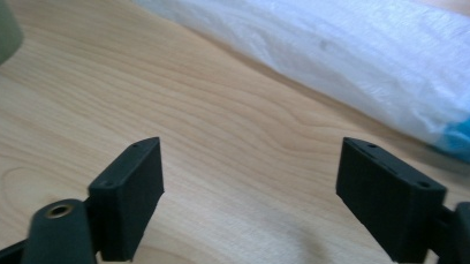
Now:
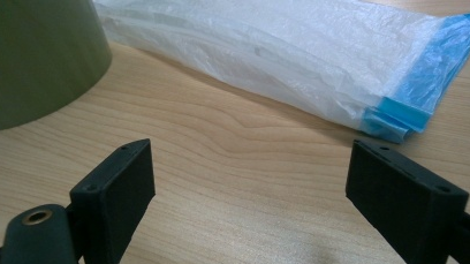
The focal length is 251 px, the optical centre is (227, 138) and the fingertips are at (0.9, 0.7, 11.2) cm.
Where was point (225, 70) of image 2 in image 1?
[284, 60]
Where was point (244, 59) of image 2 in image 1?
[309, 51]
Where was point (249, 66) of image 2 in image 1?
[313, 59]
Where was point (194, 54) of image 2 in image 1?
[249, 39]
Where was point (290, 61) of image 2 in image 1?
[363, 60]
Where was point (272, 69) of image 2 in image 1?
[340, 66]
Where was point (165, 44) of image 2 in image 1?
[217, 24]
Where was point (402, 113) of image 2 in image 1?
out of view
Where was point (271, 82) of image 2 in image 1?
[336, 80]
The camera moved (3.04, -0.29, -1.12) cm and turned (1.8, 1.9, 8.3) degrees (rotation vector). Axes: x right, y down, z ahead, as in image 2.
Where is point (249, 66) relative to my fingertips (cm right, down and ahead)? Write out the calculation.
Same point in image 1: (313, 59)
Lens distortion: small
With the camera's turn undone = (313, 59) rotated by (-1.8, -1.9, -8.3) degrees = (292, 58)
Disparity in x = 292 − 249 = 43 px
Pixels from centre = 292 − 227 = 65 px
Depth = (focal length × move right − pixels from centre × move ahead) ÷ disparity = (251 × 3.04 − 65 × (-1.12)) ÷ 43 = (763.04 − (-72.8)) ÷ 43 = 835.84 ÷ 43 = 19.4 cm
Right of the camera = (x − centre x) × depth ÷ focal length = (249 − 227) × 19.4 ÷ 251 = 1.7 cm
Down from the camera = (y − centre y) × depth ÷ focal length = (66 − 138) × 19.4 ÷ 251 = -5.6 cm
Offset = (right, down, depth) − fingertips = (1.7, -5.6, 19.4) − (0.9, 0.7, 11.2) = (0.8, -6.3, 8.2) cm
Is that point where the fingertips would close? no
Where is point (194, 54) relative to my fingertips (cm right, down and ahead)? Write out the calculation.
Same point in image 1: (249, 39)
Lens distortion: small
With the camera's turn undone = (249, 39) rotated by (-1.8, -1.9, -8.3) degrees = (227, 47)
Disparity in x = 227 − 194 = 33 px
Pixels from centre = 227 − 227 = 0 px
Depth = (focal length × move right − pixels from centre × move ahead) ÷ disparity = (251 × 3.04 − 0 × (-1.12)) ÷ 33 = (763.04 − 0) ÷ 33 = 763.04 ÷ 33 = 23.1 cm
Right of the camera = (x − centre x) × depth ÷ focal length = (194 − 227) × 23.1 ÷ 251 = -3.0 cm
Down from the camera = (y − centre y) × depth ÷ focal length = (54 − 138) × 23.1 ÷ 251 = -7.7 cm
Offset = (right, down, depth) − fingertips = (-3.0, -7.7, 23.1) − (0.9, 0.7, 11.2) = (-3.9, -8.4, 11.9) cm
Is that point where the fingertips would close? no
